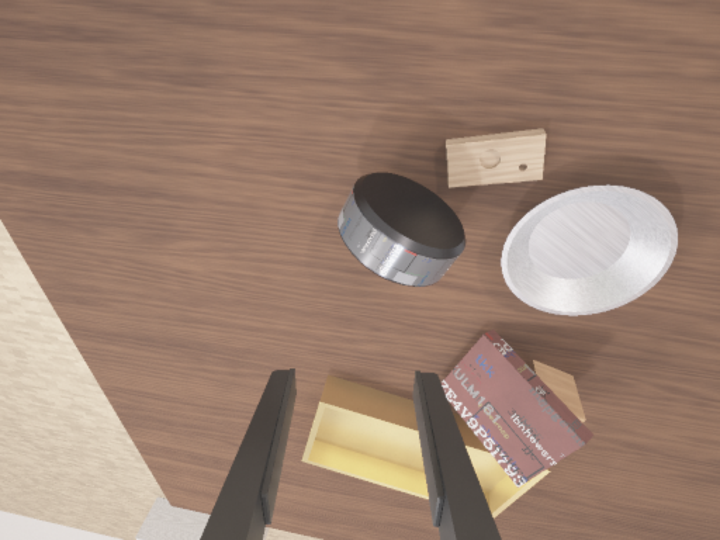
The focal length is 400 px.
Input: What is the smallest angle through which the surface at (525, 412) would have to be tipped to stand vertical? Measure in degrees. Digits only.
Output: 47
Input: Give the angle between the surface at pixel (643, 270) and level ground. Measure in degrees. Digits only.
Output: 47
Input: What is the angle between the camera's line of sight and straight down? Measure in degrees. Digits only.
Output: 39
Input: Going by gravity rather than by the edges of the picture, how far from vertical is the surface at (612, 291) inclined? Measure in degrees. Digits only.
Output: 43
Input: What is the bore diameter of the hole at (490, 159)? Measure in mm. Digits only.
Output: 14
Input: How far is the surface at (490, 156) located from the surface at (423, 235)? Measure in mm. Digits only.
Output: 78
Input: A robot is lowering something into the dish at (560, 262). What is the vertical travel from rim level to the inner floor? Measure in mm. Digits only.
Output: 19
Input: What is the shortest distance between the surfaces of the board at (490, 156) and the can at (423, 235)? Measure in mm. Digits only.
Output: 10
